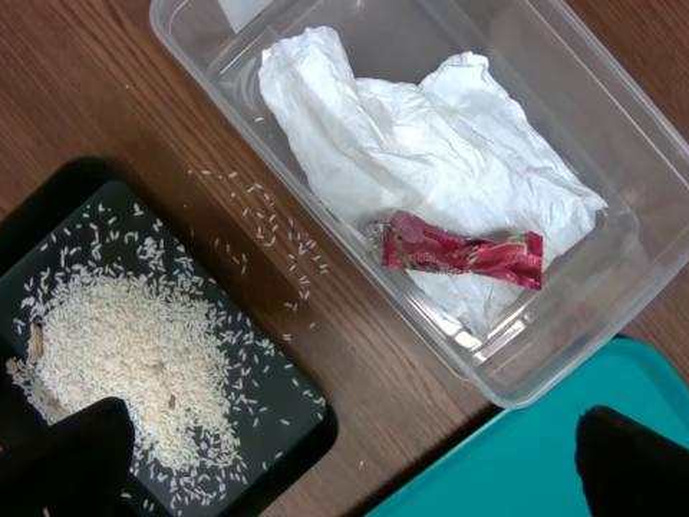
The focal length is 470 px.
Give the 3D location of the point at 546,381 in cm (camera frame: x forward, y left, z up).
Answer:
(26.0, -11.4, -7.0)

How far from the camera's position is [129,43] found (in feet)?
1.204

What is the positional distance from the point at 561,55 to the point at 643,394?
269 mm

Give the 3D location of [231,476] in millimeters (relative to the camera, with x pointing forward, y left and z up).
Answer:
(365, 88, -170)

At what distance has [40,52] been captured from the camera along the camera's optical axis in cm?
36.7

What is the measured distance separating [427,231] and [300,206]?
0.329 ft

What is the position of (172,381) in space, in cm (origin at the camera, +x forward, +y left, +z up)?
(36.3, 13.2, -9.5)

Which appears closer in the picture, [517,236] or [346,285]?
[517,236]

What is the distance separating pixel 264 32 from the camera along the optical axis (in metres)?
0.357

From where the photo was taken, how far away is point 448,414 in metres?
0.367

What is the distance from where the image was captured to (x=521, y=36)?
0.321m

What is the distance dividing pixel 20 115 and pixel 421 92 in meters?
0.310

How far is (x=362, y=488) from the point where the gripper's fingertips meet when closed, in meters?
0.310

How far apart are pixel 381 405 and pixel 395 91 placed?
241 mm

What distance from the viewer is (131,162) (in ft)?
1.203

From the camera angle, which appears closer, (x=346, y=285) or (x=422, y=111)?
(x=422, y=111)

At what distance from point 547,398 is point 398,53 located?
0.972 ft

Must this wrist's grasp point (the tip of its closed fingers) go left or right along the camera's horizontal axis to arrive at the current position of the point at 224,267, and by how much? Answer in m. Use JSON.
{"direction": "left", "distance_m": 0.095}

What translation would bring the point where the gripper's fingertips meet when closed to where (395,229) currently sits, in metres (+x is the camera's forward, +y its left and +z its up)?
(0.218, -0.033, 0.054)

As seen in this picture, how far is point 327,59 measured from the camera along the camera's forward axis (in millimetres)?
328

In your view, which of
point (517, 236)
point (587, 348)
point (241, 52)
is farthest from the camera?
point (241, 52)

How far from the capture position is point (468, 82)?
348 mm

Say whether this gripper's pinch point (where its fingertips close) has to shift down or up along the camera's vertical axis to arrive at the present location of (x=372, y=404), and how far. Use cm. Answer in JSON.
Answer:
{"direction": "down", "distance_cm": 8.1}

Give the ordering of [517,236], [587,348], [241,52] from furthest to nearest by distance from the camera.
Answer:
1. [241,52]
2. [517,236]
3. [587,348]

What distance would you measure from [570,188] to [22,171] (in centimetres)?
41.9

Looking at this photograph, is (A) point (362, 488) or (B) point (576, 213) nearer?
(B) point (576, 213)

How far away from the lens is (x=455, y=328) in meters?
0.357
